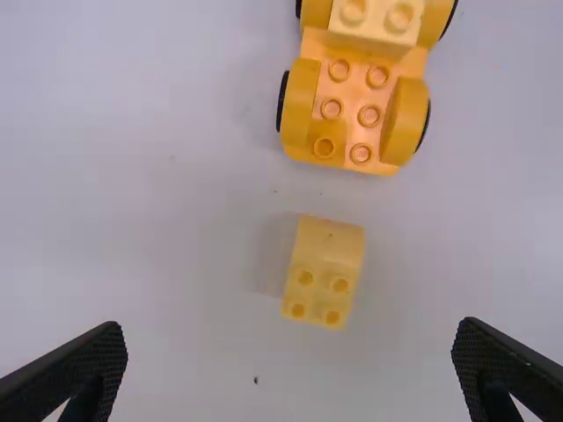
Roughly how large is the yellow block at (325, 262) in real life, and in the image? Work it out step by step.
True size ≈ 4.8 cm
Endpoints: (312, 322), (335, 221)
Size in pixels = √((335 − 312)² + (322 − 221)²) = 104 px
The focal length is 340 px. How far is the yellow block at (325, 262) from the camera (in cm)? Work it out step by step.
Depth = focal length × true size / size in pixels = 340 × 4.8 / 104 = 15.7 cm
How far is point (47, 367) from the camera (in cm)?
6.7
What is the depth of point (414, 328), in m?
0.179
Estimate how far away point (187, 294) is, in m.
0.182
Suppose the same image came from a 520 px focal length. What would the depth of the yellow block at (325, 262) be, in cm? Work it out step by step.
Depth = focal length × true size / size in pixels = 520 × 4.8 / 104 = 24.0 cm
